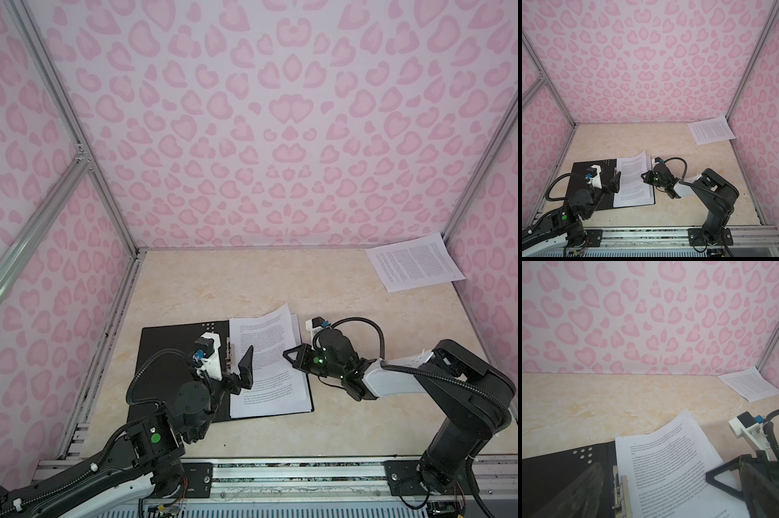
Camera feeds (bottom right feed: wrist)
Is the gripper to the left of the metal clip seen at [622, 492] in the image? no
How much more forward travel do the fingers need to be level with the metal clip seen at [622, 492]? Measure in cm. 8.9cm or so.
